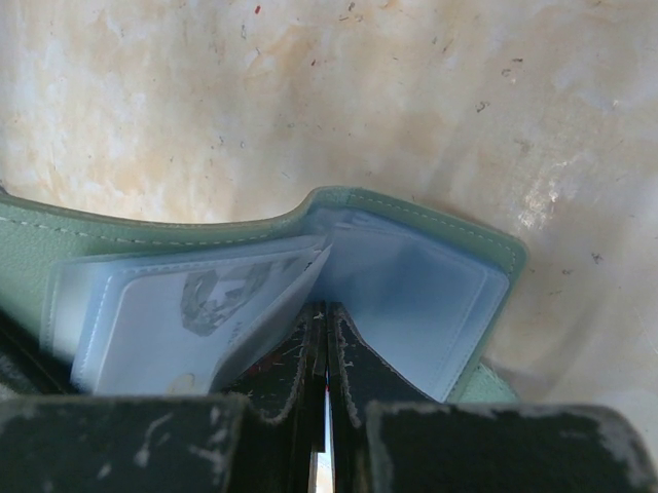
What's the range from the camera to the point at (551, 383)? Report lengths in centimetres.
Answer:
13.3 centimetres
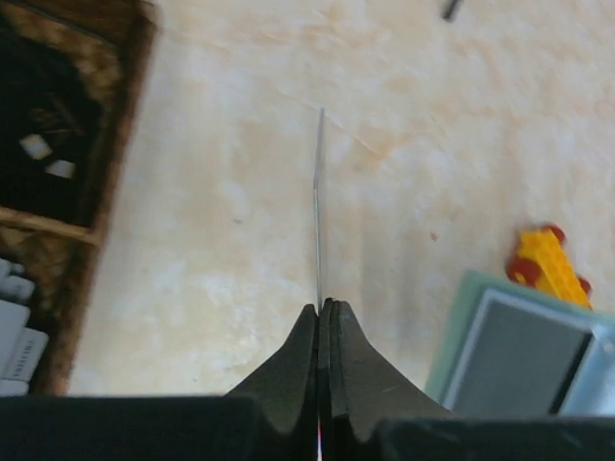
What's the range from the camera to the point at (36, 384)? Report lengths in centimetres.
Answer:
25.1 centimetres
